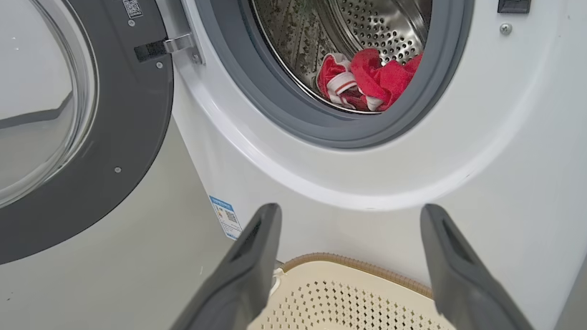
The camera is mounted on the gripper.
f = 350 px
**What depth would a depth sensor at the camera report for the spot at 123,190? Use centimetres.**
51.7 centimeters

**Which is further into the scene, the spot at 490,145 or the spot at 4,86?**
the spot at 4,86

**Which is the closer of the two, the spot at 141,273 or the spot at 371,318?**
the spot at 371,318

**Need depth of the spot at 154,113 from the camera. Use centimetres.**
49.7 centimeters

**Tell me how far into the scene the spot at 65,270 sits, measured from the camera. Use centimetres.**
82.7 centimeters

